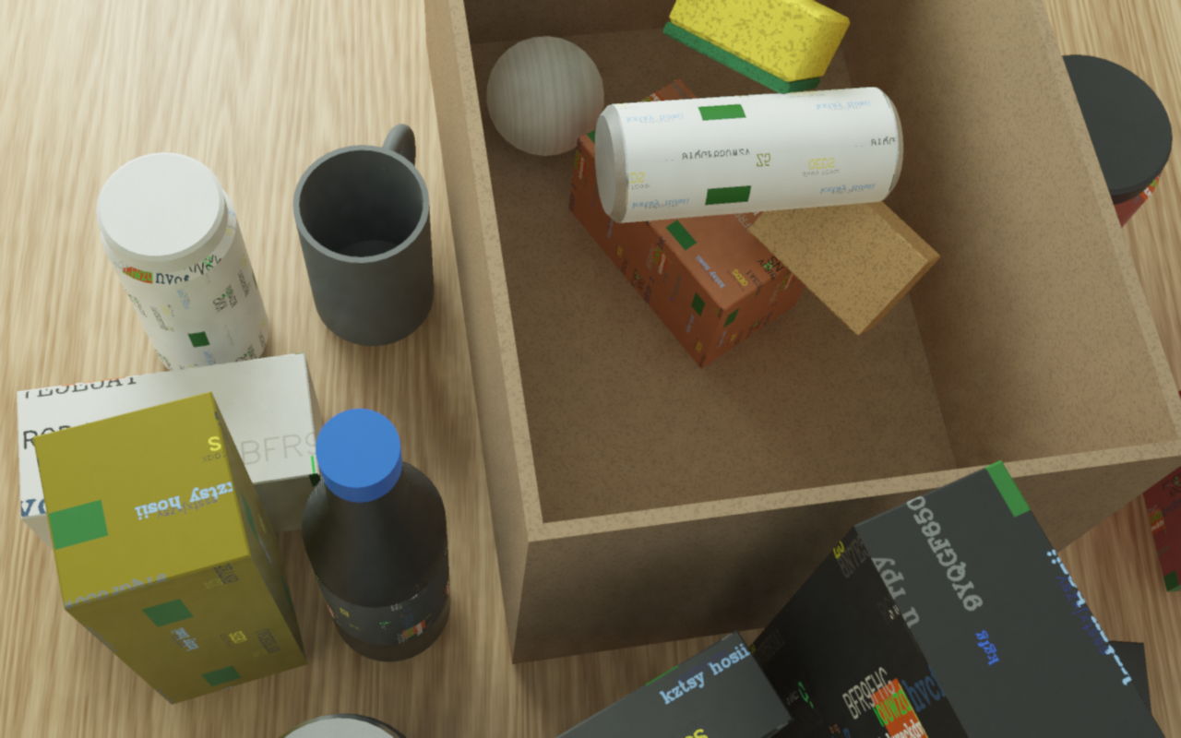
### Please report how much more distance separates the camera from pixel (586, 160) than from the jar at (183, 261).
Options: 11.8 cm | 5.0 cm | 7.7 cm | 18.0 cm
11.8 cm

### Say the depth of the can at (746, 153).
Options: 28.2 cm | 61.8 cm | 12.9 cm | 135.4 cm
61.8 cm

### How far is the box at (848, 256) from where the picture was taken?
Options: 95.3 cm | 48.2 cm | 67.8 cm | 134.0 cm
67.8 cm

### What's the z-distance of pixel (468, 584) from the camera?
Options: 43.9 cm | 71.8 cm
71.8 cm

### What is the distance between the camera and pixel (931, 692)?
Options: 42.3 cm | 29.0 cm
42.3 cm

### What's the distance from my viewpoint to pixel (712, 672)?
Options: 27.8 cm | 51.4 cm
51.4 cm

### What is the depth separation between pixel (1084, 490) and pixel (270, 529), the farther of the two?
Options: 6.7 cm | 12.1 cm
12.1 cm

